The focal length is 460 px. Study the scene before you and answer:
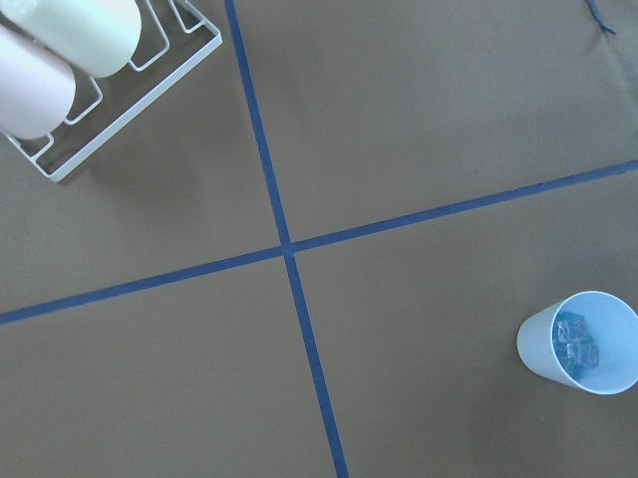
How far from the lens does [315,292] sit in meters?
0.437

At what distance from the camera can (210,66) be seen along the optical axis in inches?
19.18

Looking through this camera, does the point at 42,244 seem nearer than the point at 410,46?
Yes

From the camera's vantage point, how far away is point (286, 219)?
45.2 centimetres

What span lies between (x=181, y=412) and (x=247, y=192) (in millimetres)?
211

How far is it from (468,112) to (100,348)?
1.405 feet

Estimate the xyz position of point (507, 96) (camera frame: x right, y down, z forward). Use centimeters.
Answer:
(20.0, -15.5, 49.2)

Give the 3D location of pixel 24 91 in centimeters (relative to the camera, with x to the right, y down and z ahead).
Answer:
(-22.2, -11.4, 34.7)

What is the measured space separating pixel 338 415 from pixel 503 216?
0.249 m

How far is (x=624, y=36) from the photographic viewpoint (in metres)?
0.514

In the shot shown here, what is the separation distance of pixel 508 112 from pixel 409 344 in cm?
26.5

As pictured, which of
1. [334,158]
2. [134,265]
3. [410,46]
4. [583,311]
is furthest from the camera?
[410,46]

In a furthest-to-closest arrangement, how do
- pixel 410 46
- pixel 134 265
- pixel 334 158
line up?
pixel 410 46 > pixel 334 158 > pixel 134 265

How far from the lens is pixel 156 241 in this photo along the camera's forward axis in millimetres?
443

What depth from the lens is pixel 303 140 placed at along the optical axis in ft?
1.548

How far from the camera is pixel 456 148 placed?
18.72 inches

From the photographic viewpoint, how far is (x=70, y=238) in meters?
0.441

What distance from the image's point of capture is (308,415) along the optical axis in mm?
411

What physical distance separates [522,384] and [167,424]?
0.321 meters

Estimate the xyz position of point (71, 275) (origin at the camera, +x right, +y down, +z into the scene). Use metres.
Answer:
(-0.232, 0.031, 0.433)

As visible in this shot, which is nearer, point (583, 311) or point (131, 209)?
point (583, 311)

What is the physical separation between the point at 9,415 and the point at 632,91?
693 mm
